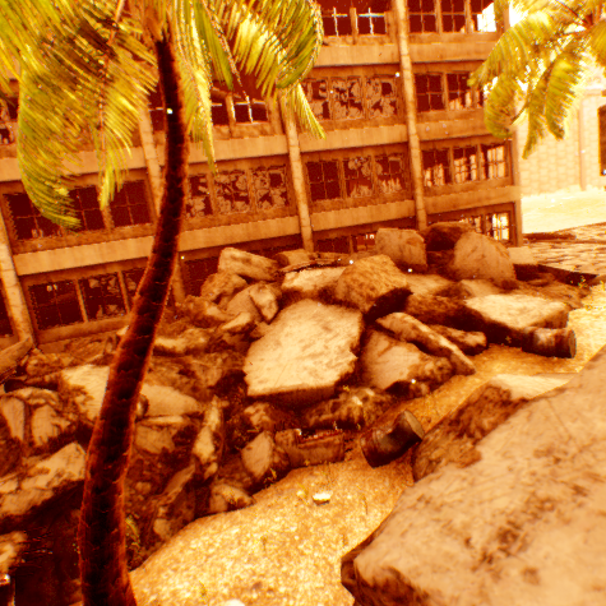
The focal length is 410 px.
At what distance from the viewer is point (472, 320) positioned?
9.28m

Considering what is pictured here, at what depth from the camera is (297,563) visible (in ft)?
15.3

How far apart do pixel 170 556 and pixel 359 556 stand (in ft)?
11.4

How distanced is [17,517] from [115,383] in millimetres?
3011

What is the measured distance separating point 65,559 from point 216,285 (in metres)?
8.85

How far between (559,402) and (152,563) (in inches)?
196

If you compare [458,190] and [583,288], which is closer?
[583,288]

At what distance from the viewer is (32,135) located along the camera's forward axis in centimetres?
440

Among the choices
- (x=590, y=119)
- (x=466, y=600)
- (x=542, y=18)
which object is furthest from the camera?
(x=590, y=119)

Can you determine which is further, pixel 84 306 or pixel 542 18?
pixel 84 306

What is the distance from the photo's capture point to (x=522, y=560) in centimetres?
216

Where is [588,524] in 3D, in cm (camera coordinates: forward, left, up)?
(214, -155, -119)

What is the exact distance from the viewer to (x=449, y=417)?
221 inches

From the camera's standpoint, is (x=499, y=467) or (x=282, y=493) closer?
(x=499, y=467)

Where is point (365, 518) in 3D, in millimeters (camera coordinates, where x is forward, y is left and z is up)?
(5373, -835, -2796)

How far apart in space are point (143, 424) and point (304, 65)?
617 cm

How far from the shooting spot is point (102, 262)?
14.5 m

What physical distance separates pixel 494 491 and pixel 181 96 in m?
4.63

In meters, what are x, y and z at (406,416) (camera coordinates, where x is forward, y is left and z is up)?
(6.30, -1.62, -1.75)

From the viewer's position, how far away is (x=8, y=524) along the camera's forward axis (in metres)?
5.28

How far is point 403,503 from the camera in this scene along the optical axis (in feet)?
9.36

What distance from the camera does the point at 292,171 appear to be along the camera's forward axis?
50.2 ft

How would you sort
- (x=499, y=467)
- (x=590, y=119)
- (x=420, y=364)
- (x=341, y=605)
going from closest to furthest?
(x=499, y=467), (x=341, y=605), (x=420, y=364), (x=590, y=119)
